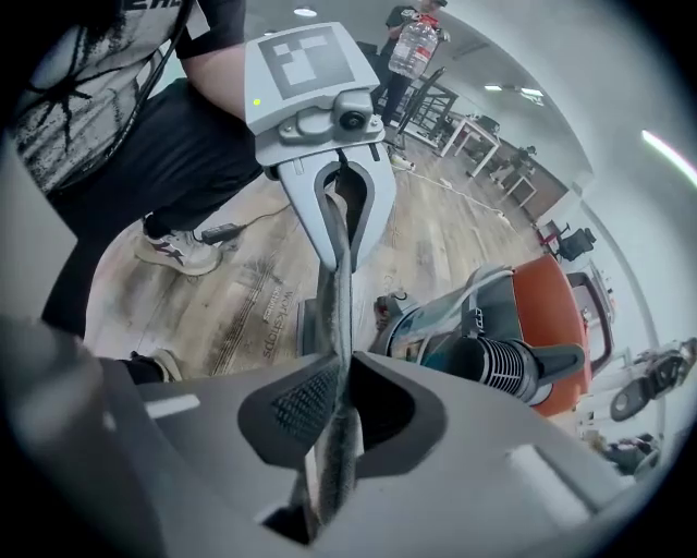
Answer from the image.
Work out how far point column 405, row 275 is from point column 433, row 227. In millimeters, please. Roughly 447mm
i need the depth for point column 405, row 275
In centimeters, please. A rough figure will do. Roughly 60cm
